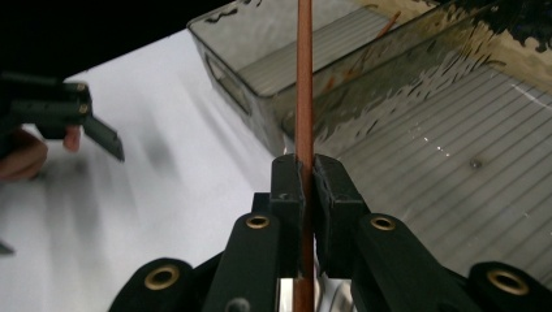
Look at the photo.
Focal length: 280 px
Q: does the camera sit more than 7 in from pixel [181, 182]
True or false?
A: true
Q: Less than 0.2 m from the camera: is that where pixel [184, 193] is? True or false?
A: false
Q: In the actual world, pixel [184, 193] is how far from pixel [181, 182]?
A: Around 13 mm.
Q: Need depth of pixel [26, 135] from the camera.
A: Around 246 mm.
